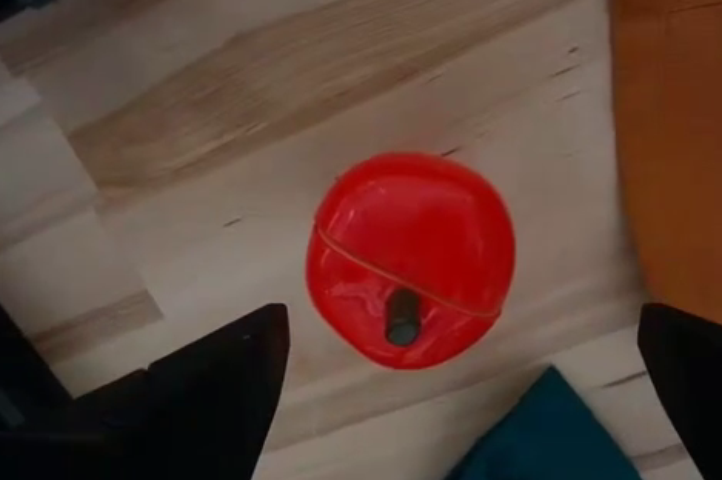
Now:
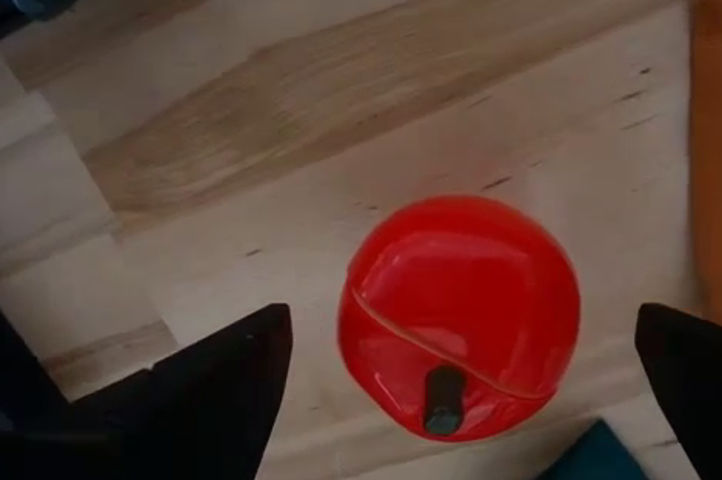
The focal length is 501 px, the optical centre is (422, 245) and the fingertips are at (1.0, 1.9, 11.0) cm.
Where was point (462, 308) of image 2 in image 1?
[415, 240]
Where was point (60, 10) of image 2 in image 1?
out of view
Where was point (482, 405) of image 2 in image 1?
[438, 323]
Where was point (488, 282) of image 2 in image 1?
[437, 218]
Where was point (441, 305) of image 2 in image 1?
[397, 238]
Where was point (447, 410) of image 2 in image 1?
[405, 321]
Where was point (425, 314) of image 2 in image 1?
[383, 247]
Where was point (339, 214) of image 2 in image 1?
[309, 184]
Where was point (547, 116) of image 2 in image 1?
[491, 91]
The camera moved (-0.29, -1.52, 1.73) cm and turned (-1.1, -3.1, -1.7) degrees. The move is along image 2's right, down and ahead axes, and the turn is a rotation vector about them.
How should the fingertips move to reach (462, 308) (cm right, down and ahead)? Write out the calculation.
Same point in image 1: (415, 240)
Lens distortion: small
Without the rotation = (415, 240) rotated by (1.1, 3.1, 1.7) degrees = (442, 231)
Parallax in y = 231 - 308 = -77 px
Pixels from centre = 231 - 245 = -14 px
Depth = (focal length × move down - pixels from centre × move ahead) / parallax = (501 × (-1.52) - (-14) × 1.73) / (-77) = (-761.52 - (-24.22)) / (-77) = -737.3 / (-77) = 9.6 cm
Right of the camera = (x - centre x) × depth / focal length = (462 - 422) × 9.6 / 501 = 0.8 cm
Down from the camera = (y - centre y) × depth / focal length = (308 - 245) × 9.6 / 501 = 1.2 cm
Offset = (right, down, depth) - fingertips = (0.8, 1.2, 9.6) - (1.0, 1.9, 11.0) = (-0.2, -0.7, -1.4) cm
Between the fingers? maybe
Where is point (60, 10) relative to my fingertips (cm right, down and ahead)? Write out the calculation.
Same point in image 1: out of view, so can't triangulate
Depth ≈ 12.0 cm
Right of the camera = (x - centre x) × depth / focal length = (60 - 422) × 12.0 / 501 = -8.7 cm
Down from the camera = (y - centre y) × depth / focal length = (10 - 245) × 12.0 / 501 = -5.6 cm
Offset = (right, down, depth) - fingertips = (-8.7, -5.6, 12.0) - (1.0, 1.9, 11.0) = (-9.7, -7.5, 1.0) cm
Between the fingers? no
